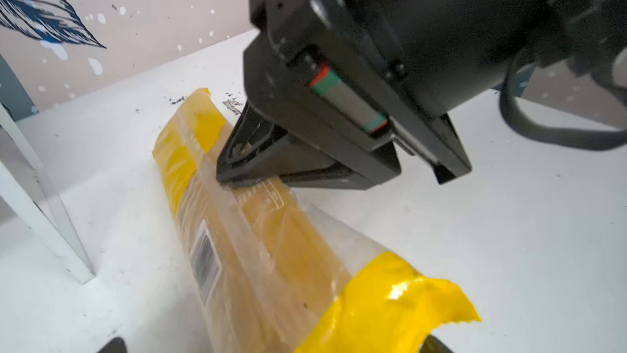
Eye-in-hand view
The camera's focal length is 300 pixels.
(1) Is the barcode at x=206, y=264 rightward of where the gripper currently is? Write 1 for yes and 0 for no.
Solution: 0
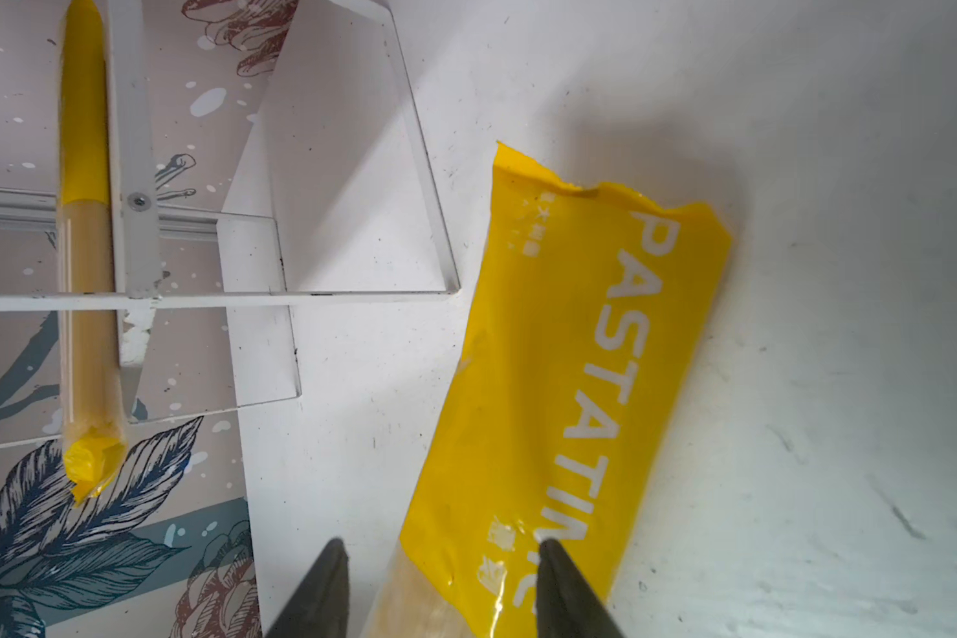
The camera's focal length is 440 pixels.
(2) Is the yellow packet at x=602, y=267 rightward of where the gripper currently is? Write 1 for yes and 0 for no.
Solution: 1
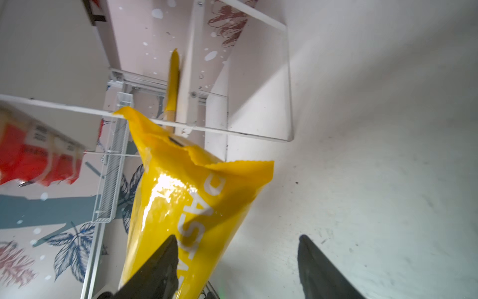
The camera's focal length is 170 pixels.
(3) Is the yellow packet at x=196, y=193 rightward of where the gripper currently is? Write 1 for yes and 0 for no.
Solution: 0
